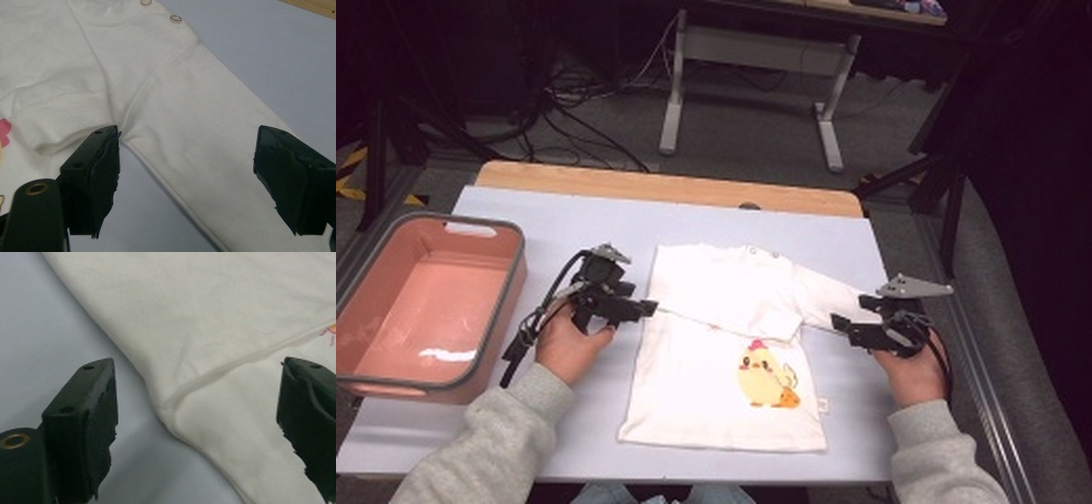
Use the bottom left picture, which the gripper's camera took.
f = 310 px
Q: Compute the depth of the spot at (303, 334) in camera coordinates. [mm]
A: Estimated at 168 mm.
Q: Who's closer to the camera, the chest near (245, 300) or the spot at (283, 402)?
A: I'd say the spot at (283, 402).
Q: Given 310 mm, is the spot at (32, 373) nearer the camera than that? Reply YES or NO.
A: YES.
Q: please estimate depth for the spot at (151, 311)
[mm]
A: It's about 148 mm away.
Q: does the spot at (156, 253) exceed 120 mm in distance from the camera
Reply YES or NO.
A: YES.
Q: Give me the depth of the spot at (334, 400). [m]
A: Maybe 0.08 m.
